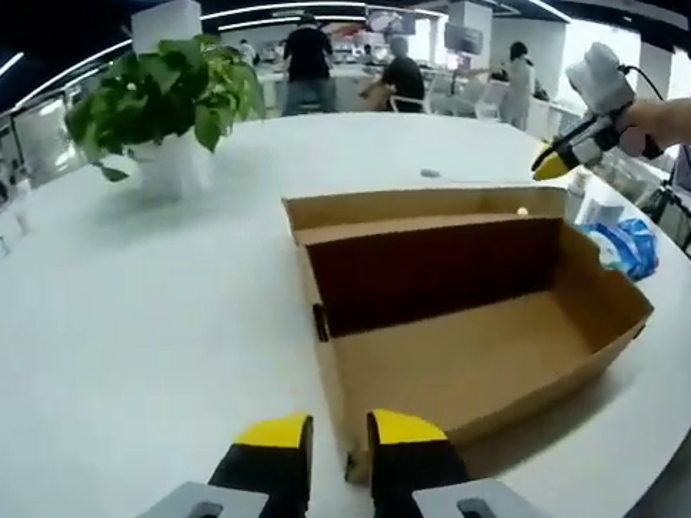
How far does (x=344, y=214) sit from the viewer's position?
38.0 centimetres

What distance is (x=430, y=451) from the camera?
0.072m

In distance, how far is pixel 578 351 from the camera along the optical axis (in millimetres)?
236

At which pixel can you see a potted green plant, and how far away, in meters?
(166, 104), 0.346 meters

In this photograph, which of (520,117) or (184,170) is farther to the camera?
(520,117)

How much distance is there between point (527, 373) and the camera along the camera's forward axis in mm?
224

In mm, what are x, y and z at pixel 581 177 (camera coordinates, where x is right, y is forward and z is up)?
(354, 339, 130)

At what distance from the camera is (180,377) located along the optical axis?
22.1cm

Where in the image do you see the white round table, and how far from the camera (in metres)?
(116,354), 0.231 metres

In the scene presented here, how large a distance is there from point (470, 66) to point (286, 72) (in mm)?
2323

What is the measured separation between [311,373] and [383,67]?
332.7 centimetres

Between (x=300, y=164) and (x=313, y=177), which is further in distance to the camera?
(x=300, y=164)

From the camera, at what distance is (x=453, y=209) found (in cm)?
41.2

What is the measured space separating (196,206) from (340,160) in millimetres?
300

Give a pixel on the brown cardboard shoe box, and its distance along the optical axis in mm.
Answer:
[471, 348], 248 mm

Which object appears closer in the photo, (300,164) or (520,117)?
(300,164)

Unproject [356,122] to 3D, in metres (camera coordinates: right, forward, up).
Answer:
(0.034, 0.873, 0.428)

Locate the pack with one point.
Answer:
(626,243)

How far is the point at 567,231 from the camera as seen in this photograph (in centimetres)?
26.9

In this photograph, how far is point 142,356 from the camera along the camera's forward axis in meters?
0.234

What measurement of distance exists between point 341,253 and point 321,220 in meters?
0.149
